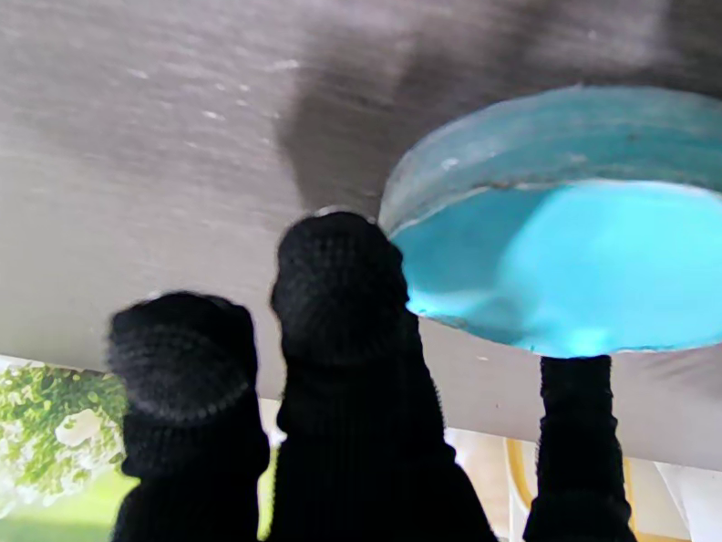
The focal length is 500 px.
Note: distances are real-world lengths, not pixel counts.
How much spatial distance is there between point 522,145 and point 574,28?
0.68 inches

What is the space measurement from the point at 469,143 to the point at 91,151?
3.36 inches

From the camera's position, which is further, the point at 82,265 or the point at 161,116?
the point at 82,265

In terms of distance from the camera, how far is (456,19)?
0.220ft

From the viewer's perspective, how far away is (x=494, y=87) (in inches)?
3.06

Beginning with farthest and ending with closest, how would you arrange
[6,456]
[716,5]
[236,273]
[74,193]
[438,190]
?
1. [6,456]
2. [236,273]
3. [74,193]
4. [438,190]
5. [716,5]

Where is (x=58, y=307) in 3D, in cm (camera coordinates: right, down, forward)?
(-14.4, 1.7, 25.1)

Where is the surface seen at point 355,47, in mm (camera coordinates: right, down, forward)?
(-1, -34, 75)

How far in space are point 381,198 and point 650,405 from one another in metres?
0.23

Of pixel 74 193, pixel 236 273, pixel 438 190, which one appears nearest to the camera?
pixel 438 190

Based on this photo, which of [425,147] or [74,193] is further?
[74,193]

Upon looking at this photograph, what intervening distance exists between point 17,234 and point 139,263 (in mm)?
38

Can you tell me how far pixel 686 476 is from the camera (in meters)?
0.44

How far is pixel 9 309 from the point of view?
0.907 ft

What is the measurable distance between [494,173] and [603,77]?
2.2cm

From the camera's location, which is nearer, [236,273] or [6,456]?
[236,273]

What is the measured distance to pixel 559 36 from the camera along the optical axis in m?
0.07

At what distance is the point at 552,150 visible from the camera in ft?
0.24

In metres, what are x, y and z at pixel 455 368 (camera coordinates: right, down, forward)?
(0.048, 0.048, 0.246)

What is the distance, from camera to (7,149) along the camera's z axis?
122mm

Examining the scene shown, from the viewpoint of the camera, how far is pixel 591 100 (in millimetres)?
72

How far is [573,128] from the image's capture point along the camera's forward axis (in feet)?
0.24
